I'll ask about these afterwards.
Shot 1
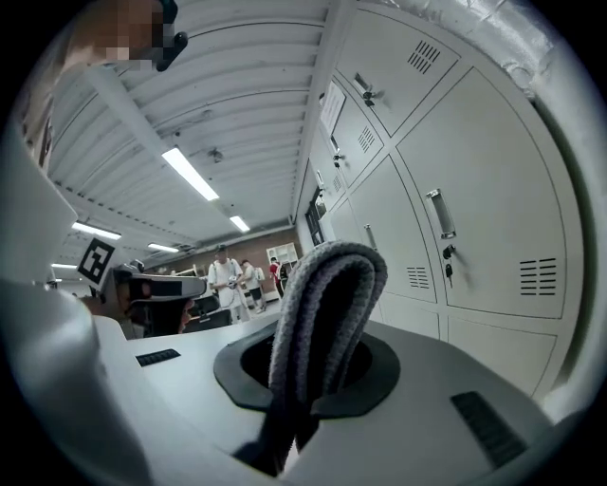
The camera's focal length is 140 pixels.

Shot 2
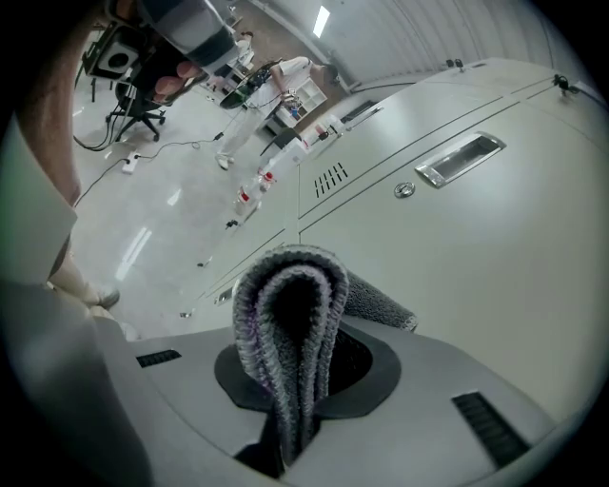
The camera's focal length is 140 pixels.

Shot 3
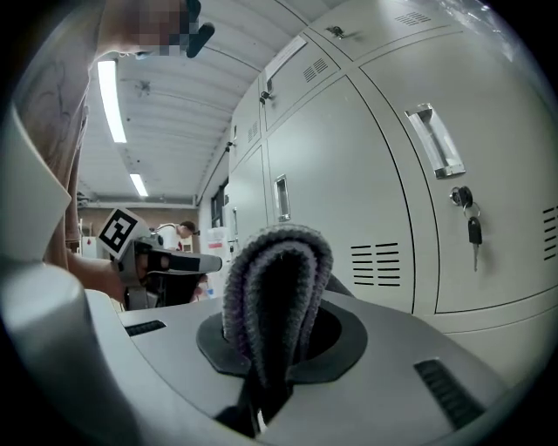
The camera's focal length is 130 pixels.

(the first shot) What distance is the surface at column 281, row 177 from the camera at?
around 2891 millimetres

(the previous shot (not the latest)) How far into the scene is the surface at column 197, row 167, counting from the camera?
around 1230 millimetres

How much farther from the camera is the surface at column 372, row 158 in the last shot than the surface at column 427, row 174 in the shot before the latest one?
44 millimetres

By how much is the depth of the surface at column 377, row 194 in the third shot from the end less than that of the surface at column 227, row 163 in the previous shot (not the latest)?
1134 millimetres

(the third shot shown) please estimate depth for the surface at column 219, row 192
around 3514 millimetres

